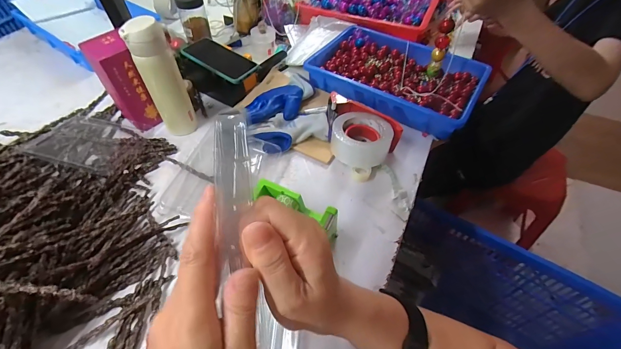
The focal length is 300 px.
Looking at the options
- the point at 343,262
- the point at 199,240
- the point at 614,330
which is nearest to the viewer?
the point at 199,240

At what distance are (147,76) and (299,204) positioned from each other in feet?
1.142

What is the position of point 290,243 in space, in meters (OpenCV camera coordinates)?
(-0.013, 0.045, 0.192)

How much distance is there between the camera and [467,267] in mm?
963

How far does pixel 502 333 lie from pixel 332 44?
1.056m

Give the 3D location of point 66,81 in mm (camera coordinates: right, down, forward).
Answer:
(-586, -224, 717)

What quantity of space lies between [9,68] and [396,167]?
0.972 metres

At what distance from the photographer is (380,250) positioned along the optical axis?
467mm

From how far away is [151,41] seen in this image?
18.59 inches

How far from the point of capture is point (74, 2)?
0.879m

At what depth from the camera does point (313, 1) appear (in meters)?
0.827

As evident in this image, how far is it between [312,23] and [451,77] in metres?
0.397

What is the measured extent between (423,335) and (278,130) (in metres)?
0.419

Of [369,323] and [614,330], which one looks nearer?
[369,323]

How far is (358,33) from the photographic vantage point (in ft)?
2.469

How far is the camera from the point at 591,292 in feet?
2.469

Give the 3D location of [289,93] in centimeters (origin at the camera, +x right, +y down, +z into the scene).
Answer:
(-4.4, -17.0, 62.9)

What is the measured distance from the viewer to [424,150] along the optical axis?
0.594 metres

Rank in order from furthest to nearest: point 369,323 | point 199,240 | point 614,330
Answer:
point 614,330 → point 369,323 → point 199,240

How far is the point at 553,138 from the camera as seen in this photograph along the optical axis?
70.5cm

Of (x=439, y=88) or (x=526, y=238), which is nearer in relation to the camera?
(x=439, y=88)

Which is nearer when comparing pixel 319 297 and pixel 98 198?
pixel 319 297

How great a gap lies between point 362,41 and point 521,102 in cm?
41.8
